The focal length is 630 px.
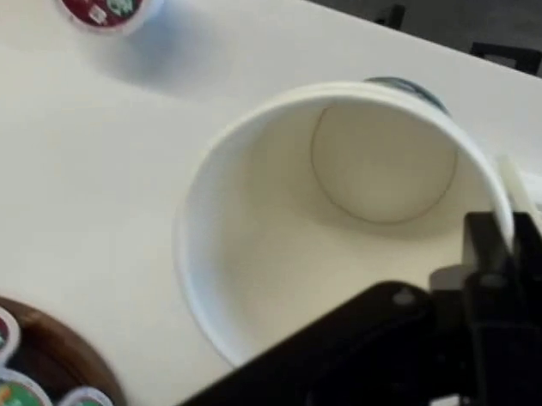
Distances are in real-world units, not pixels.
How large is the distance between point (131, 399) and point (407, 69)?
0.27 meters

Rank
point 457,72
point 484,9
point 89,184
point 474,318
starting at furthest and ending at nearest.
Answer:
point 484,9 > point 89,184 > point 457,72 > point 474,318

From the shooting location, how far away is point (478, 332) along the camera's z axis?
0.10 meters

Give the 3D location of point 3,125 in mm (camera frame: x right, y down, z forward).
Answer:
(-147, -44, 384)

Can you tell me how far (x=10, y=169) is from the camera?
0.39 m

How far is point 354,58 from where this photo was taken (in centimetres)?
35.4

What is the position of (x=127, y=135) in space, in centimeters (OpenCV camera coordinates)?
(-8.0, -3.9, 37.8)

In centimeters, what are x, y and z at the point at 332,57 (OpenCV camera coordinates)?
(3.5, -8.3, 35.5)

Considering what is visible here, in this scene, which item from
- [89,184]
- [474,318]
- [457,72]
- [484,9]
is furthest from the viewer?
[484,9]

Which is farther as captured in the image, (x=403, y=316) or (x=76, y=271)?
(x=76, y=271)

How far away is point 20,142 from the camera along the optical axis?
386 millimetres

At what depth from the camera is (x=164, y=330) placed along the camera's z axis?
1.336 ft

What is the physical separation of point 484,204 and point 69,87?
10.42 inches

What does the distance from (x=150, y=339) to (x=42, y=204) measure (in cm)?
10.2

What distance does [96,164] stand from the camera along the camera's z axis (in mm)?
384

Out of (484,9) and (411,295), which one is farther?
(484,9)

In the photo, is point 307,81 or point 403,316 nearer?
point 403,316

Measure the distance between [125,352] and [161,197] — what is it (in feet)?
0.34

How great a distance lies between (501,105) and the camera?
13.83 inches

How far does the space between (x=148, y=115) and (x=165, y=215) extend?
59 mm

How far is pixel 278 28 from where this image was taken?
13.96 inches

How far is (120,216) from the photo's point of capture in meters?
0.39

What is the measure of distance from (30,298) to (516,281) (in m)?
0.35
